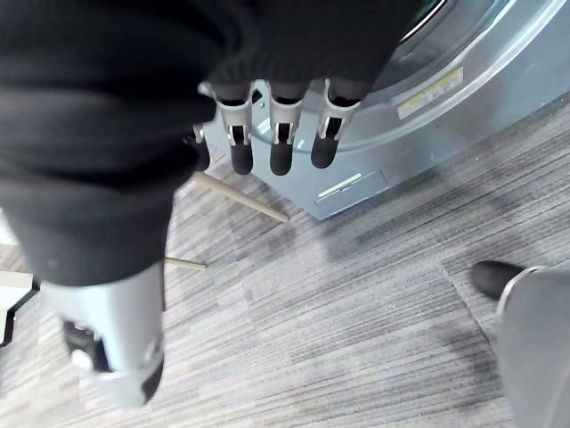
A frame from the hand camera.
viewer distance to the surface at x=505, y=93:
397 millimeters
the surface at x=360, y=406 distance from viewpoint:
528 millimeters
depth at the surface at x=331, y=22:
61 millimeters
